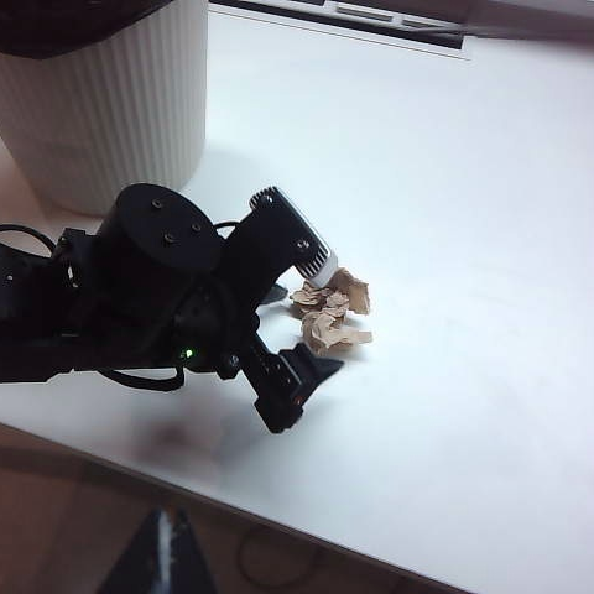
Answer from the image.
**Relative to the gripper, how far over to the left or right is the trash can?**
0.087 m left

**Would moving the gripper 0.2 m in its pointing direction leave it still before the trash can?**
yes

